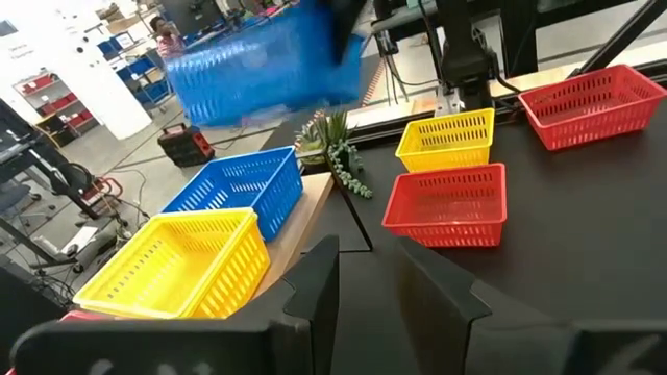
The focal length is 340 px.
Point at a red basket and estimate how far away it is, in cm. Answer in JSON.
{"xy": [445, 211], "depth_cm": 50.4}
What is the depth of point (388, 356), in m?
0.377
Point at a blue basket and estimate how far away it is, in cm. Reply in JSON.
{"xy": [251, 180], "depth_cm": 44.8}
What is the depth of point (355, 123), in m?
0.839
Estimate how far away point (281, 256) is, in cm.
34.8
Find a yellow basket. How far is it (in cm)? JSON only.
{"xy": [186, 271], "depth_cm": 38.1}
